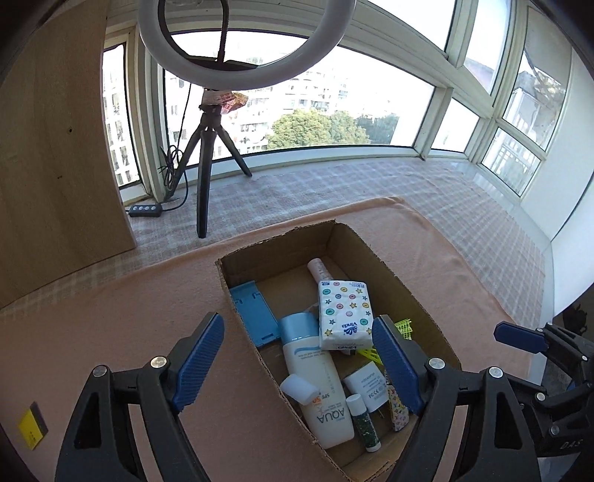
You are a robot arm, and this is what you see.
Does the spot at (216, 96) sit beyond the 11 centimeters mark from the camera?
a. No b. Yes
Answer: b
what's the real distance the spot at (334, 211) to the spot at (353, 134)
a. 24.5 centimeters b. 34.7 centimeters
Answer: b
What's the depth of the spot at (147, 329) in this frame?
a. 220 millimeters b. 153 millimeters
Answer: a
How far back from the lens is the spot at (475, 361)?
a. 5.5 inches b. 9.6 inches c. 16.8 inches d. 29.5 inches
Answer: b
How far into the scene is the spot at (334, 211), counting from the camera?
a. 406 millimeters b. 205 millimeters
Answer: a
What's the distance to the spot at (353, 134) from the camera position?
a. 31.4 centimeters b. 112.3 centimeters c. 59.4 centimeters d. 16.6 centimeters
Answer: c
